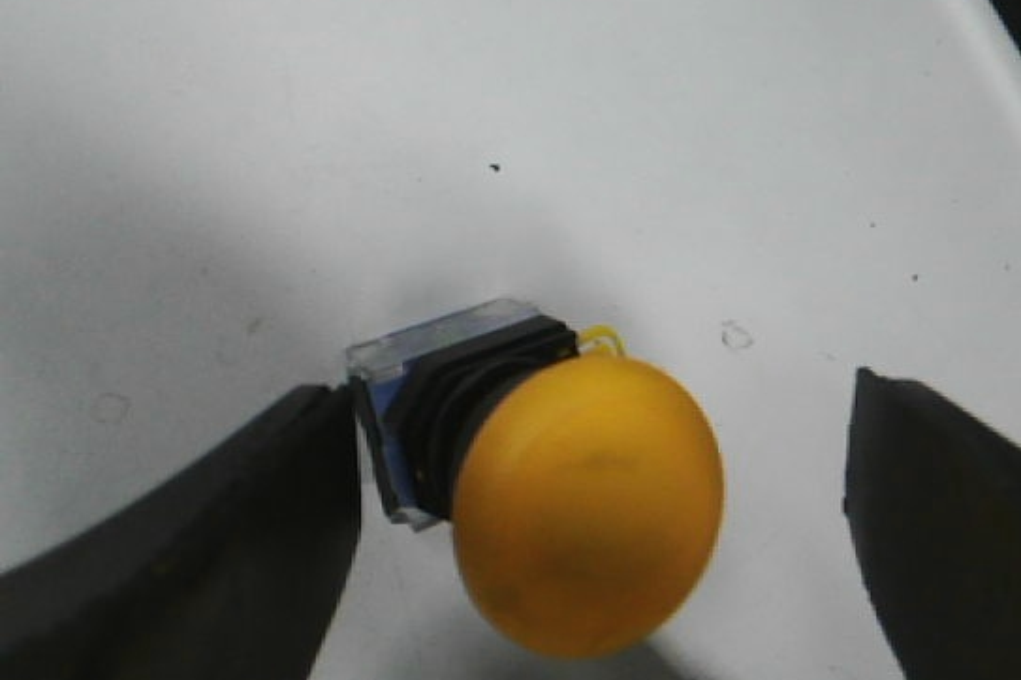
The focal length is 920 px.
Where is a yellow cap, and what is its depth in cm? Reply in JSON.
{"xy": [587, 508], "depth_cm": 11.8}
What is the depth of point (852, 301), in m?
0.231
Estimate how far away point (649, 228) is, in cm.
20.5
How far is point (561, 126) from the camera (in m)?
0.195
